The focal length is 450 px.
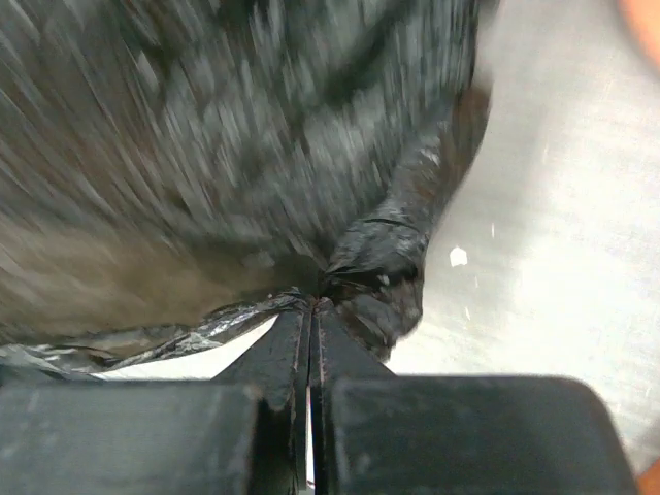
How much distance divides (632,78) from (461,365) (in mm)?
204

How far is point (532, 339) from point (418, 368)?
0.077m

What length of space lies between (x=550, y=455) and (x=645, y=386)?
12.14 inches

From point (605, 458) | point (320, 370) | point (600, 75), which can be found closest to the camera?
point (605, 458)

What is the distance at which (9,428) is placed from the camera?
3.2 centimetres

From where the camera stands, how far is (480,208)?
11.52 inches

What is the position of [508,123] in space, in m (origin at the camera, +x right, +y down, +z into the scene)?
(0.114, -0.079, 0.286)

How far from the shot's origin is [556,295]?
0.284 metres

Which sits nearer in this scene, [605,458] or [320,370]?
[605,458]

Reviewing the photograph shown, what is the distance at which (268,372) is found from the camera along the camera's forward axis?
0.083m

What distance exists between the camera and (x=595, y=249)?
0.908ft

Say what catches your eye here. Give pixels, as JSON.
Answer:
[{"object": "wrinkled film", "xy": [198, 134]}]

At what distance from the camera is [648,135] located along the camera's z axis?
26.7 centimetres

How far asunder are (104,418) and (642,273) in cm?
31.5

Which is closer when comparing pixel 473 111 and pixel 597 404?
pixel 597 404

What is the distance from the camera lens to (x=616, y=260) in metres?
0.274

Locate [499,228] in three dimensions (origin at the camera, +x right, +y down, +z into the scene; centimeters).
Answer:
(10.9, -1.2, 29.0)

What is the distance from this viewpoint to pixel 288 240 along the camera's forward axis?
0.308 m
